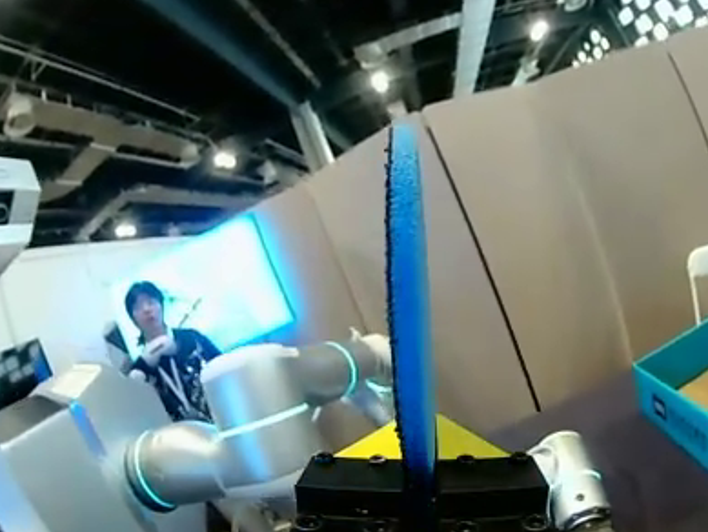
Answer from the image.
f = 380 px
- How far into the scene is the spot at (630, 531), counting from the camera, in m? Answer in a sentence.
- Relative to the camera, the spot at (630, 531) sits at a depth of 0.404 m.
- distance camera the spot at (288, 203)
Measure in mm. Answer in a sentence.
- From the lens, the spot at (288, 203) is about 2157 mm away.
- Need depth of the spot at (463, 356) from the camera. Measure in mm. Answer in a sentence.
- From where the picture was taken, the spot at (463, 356) is about 1782 mm away.
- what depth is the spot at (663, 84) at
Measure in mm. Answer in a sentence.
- Seen from the camera, the spot at (663, 84) lies at a depth of 1321 mm.
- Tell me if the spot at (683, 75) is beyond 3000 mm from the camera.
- no
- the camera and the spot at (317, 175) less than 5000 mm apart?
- yes
